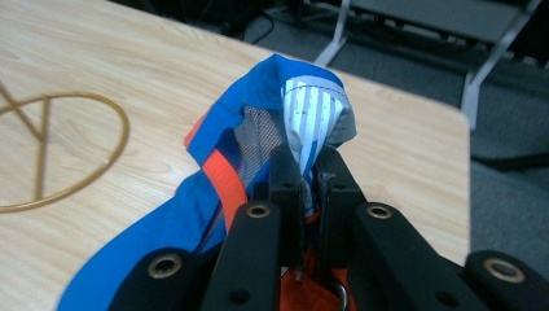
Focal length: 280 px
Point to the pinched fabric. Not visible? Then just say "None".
(315, 122)
